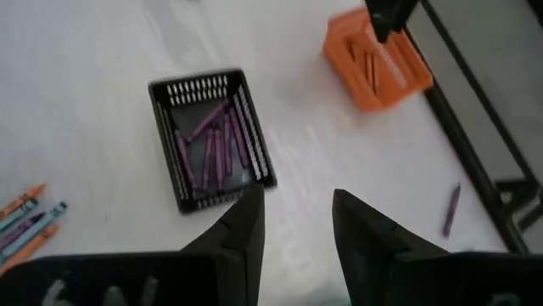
Q: will need to grip the black basket at (185, 97), how wide is it
Give it in cm. Tell me briefly.
A: 11cm, roughly.
Q: I want the one farther from the camera, the black basket at (185, 97) or the orange basket at (383, 71). Answer in a sentence.
A: The orange basket is farther.
Q: What's the distance from my viewpoint to the orange crayon at (35, 191)? Give it in cm. Answer in a sentence.
A: The depth is 30cm.
Q: From the camera, how far is the teal crayon at (57, 212)? Give it in cm. Tell me briefly.
A: Somewhere near 30cm.
